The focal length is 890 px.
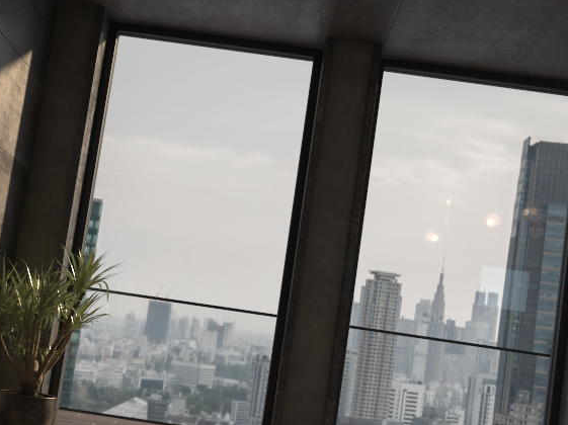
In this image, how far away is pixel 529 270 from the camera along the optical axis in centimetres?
629

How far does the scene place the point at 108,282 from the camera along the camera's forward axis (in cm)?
616

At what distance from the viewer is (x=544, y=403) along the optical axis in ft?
20.2

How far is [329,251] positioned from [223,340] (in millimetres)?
965

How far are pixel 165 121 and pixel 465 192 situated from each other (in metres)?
2.16

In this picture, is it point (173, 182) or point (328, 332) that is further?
point (173, 182)

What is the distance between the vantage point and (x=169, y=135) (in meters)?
6.33

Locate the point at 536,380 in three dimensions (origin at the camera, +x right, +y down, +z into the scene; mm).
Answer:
(1717, 1154, 6175)

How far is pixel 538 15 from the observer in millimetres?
5404

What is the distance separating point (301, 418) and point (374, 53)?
2504mm

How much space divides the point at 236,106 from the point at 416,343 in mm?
2081

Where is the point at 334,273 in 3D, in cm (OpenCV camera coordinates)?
(33, 41, 596)

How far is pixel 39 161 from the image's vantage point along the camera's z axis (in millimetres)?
5996

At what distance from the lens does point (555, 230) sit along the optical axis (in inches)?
249

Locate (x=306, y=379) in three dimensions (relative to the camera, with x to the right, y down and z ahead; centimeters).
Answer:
(15, 110, 584)

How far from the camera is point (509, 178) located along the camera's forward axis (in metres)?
6.38

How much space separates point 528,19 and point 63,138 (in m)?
3.06

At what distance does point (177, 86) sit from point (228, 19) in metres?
0.63

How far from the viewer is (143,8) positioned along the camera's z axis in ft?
20.0

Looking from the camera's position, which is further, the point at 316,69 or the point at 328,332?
the point at 316,69
